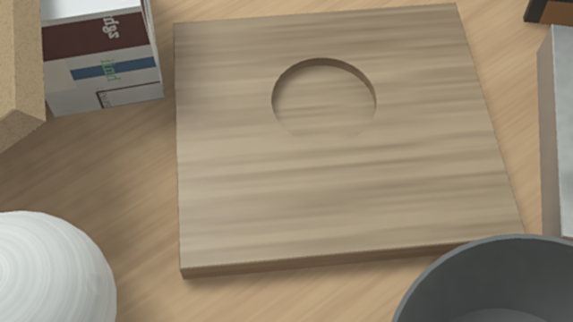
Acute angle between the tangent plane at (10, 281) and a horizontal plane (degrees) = 16
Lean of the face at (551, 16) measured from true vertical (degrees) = 10
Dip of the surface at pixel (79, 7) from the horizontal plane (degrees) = 0
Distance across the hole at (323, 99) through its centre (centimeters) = 4.8
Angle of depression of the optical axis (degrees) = 61
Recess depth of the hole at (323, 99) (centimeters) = 0.6
